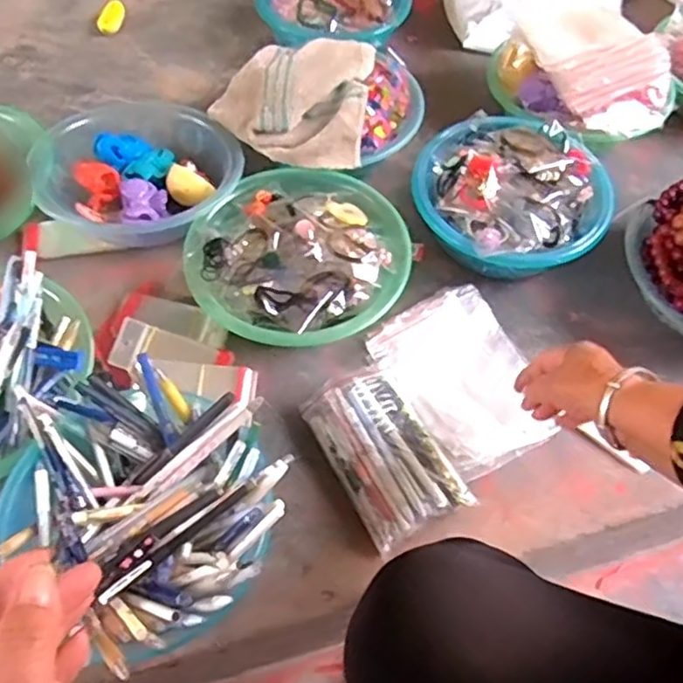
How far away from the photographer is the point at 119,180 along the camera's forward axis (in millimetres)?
782

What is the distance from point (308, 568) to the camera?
603 millimetres

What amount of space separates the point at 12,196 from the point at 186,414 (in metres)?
0.413

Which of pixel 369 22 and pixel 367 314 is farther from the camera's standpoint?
pixel 369 22

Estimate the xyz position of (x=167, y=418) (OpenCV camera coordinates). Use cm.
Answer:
(-15.4, 6.8, 58.5)

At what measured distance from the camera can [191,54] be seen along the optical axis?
1.015 m

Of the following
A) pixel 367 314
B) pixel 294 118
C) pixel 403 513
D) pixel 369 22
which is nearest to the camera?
pixel 403 513

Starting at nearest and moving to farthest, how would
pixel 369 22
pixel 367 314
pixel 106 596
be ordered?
pixel 106 596 < pixel 367 314 < pixel 369 22

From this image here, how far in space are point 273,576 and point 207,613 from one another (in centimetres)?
11.8

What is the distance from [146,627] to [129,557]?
0.054m

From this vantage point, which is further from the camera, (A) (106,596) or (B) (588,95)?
(B) (588,95)

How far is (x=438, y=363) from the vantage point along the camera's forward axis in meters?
0.699

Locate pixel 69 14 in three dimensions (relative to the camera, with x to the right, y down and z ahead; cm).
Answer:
(-45.3, -54.4, 110.1)

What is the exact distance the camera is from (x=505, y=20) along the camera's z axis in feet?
3.140

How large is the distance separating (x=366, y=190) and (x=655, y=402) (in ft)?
1.356

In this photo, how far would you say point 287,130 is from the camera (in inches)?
30.46

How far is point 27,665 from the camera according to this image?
0.228m

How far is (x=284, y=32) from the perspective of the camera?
951 mm

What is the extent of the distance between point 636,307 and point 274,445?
462mm

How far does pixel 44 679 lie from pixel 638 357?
664 mm

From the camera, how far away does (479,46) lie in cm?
101.8

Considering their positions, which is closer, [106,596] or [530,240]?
[106,596]

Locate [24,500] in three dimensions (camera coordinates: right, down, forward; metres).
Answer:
(-0.264, 0.133, 0.553)
